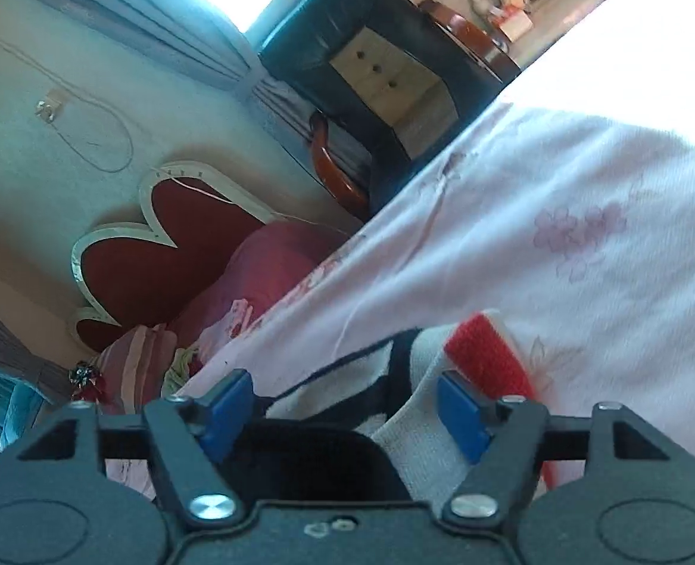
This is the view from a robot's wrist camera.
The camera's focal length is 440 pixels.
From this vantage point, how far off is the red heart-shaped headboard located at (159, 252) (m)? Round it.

1.82

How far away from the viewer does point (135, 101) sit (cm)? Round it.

145

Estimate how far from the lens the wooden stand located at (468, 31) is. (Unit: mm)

903

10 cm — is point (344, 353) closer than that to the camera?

No.

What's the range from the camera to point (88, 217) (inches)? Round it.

70

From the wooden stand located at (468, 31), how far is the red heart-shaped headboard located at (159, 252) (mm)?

1508

